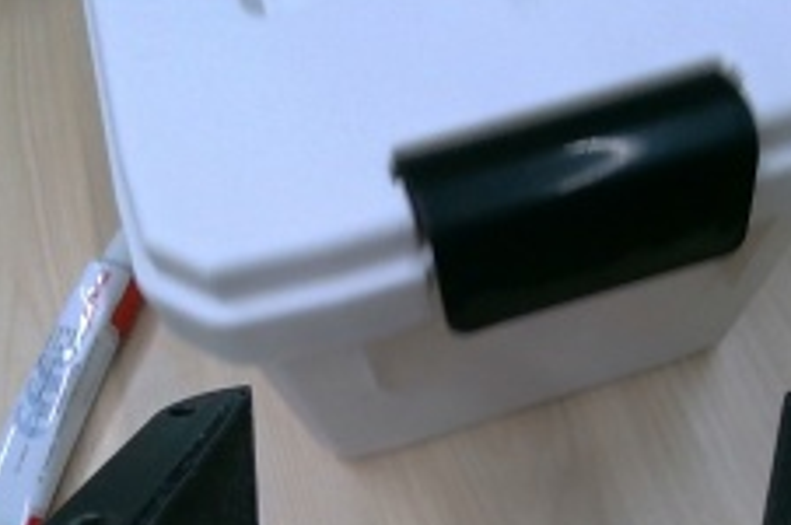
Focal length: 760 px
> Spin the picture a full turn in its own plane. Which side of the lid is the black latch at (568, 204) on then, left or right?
right
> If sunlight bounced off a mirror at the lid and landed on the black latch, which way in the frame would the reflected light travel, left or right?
right
